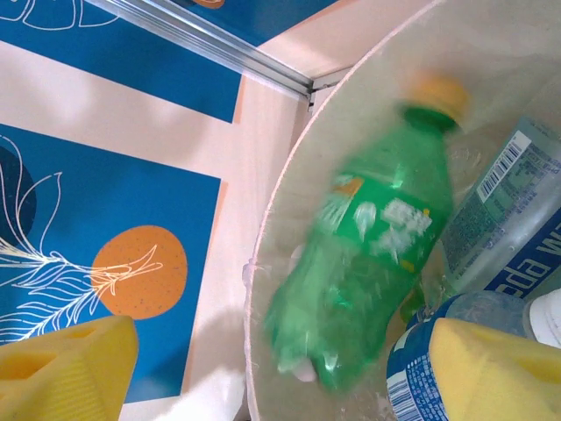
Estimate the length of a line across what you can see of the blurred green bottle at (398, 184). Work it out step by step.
Physical size ≈ 18.6 cm
Edges: (303, 370), (453, 79)
Size in pixels = sqrt((453 - 303)^2 + (370 - 79)^2) = 327 px
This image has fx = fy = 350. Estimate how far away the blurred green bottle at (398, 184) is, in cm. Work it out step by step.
Depth = focal length * physical size / size in pixels = 350 * 18.6 / 327 = 19.9 cm
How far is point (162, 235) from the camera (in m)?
0.596
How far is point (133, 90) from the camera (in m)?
0.550
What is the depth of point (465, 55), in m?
0.164
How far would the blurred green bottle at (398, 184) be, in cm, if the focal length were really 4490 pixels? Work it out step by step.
Depth = focal length * physical size / size in pixels = 4490 * 18.6 / 327 = 255.4 cm
